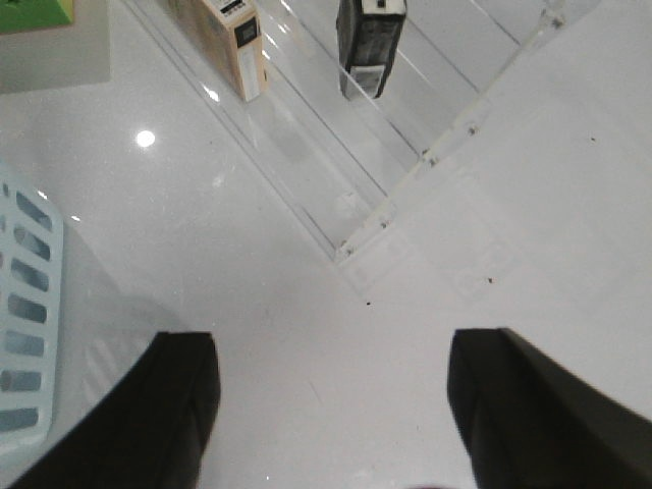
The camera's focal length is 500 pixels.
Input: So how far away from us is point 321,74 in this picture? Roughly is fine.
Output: It's 16 inches away.
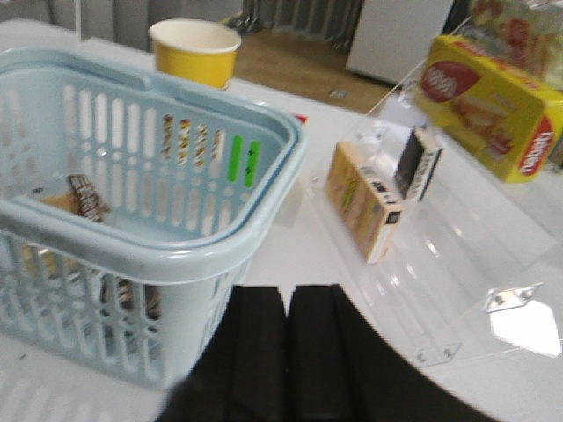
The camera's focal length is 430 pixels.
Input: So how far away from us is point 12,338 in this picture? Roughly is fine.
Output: It's 15 inches away.
